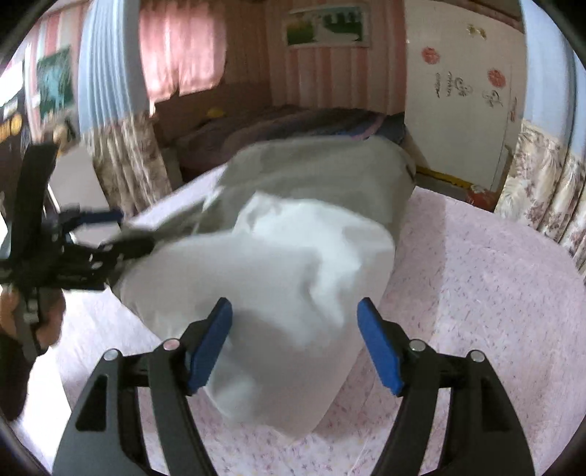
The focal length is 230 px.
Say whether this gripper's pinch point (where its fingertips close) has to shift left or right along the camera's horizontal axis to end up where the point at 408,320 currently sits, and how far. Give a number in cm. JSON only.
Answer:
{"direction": "right", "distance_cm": 11.6}

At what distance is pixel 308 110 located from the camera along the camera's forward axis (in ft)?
7.97

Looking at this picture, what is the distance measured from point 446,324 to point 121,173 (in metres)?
1.69

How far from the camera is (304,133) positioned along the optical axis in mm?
1492

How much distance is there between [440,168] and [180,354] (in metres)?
2.68

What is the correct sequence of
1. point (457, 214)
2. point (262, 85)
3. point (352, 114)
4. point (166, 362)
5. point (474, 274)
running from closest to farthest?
point (166, 362) → point (474, 274) → point (457, 214) → point (352, 114) → point (262, 85)

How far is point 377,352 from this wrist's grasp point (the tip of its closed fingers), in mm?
61

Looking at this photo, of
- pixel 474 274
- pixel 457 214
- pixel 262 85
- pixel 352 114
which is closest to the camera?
pixel 474 274

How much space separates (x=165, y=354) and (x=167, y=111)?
2665mm

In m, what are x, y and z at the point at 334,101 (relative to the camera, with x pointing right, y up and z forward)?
(0.578, 1.982, 2.726)

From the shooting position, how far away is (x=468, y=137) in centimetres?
160.7

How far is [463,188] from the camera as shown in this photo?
194.3cm

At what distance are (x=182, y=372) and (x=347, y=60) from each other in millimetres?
3347

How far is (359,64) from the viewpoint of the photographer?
217.8 cm

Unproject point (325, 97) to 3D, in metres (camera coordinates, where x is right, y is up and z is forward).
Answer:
(0.443, 2.076, 2.745)

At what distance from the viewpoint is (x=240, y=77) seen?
8.389ft

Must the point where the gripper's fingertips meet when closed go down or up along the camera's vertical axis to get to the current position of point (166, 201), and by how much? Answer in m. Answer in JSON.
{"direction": "up", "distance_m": 0.128}

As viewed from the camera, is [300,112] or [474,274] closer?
[474,274]

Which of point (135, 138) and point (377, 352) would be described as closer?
point (377, 352)

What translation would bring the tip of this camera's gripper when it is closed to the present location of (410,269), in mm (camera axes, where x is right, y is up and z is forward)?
(143, 1, 121)

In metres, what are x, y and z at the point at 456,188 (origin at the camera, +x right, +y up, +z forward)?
(1.772, 0.581, 1.947)

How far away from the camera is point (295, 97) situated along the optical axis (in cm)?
296.5

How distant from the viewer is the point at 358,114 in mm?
2247

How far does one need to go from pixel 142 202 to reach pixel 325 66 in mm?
2866

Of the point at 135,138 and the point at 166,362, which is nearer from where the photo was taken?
the point at 166,362

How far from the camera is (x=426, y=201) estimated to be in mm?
371

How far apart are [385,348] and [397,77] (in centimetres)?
314.8
